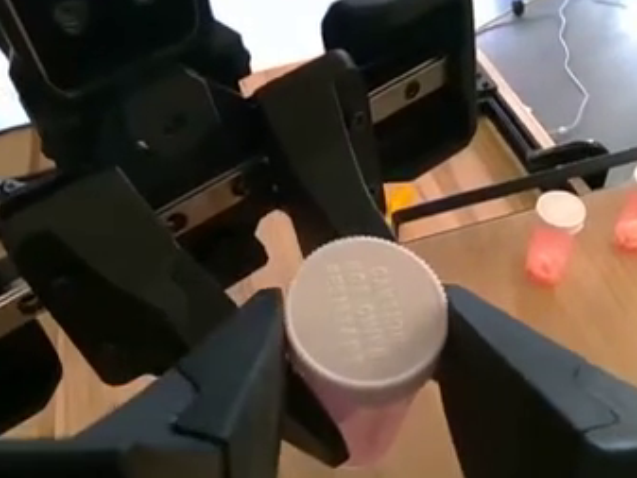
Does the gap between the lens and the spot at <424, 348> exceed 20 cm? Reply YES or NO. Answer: NO
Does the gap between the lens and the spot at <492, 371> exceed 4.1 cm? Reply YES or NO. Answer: YES
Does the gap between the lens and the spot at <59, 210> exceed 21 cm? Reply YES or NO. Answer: NO
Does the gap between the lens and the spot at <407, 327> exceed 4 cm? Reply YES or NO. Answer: YES
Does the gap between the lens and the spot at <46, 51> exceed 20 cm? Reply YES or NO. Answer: NO
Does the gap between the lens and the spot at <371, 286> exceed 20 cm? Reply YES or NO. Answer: NO
